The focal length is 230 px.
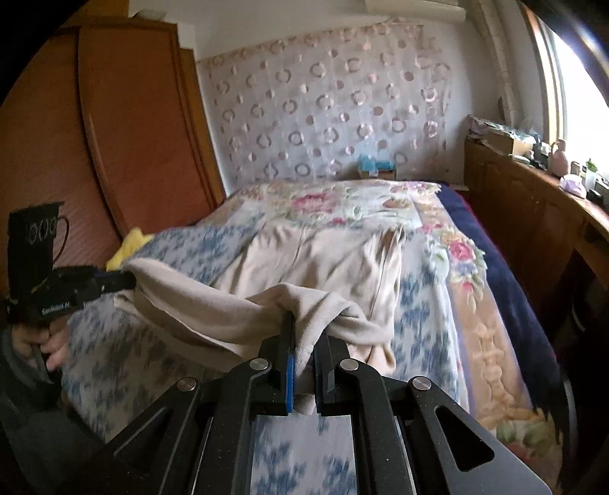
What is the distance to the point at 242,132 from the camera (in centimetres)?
201.6

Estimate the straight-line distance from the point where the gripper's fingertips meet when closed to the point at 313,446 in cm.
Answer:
19.1

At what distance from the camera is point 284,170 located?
7.199ft

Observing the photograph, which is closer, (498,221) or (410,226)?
(410,226)

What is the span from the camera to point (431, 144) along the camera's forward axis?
67.78 inches

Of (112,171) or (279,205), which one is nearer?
(112,171)

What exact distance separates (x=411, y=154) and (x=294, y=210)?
4.279 feet

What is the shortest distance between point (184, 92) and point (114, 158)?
0.620m

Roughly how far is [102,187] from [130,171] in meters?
0.187

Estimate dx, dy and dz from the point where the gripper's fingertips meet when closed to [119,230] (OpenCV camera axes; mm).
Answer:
(-713, -171, 634)

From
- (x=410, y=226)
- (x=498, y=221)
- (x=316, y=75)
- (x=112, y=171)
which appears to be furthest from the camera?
(x=316, y=75)

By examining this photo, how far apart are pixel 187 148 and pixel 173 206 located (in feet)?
1.175

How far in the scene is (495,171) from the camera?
123.1 cm

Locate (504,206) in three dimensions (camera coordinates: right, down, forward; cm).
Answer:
(138.2, -39.3, 118.8)

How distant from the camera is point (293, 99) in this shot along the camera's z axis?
1.751m

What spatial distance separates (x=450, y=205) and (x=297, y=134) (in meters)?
1.434

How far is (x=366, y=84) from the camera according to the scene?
155.1cm

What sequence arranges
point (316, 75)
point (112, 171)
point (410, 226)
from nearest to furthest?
point (112, 171), point (410, 226), point (316, 75)

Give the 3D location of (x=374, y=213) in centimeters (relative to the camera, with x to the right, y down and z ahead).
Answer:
(37.5, -26.1, 118.0)

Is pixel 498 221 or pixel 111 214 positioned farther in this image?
pixel 498 221

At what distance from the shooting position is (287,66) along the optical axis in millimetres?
1563

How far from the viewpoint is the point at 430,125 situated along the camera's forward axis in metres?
1.624

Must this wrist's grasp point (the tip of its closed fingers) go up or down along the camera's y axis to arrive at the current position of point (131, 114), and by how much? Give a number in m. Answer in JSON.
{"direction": "up", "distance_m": 0.706}

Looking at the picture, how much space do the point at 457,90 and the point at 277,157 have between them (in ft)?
5.916

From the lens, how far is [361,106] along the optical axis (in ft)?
5.547

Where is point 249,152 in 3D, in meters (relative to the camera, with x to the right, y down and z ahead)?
(-0.486, -1.079, 2.139)

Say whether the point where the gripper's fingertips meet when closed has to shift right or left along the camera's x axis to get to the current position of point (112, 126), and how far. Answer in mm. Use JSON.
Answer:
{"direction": "left", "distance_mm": 776}
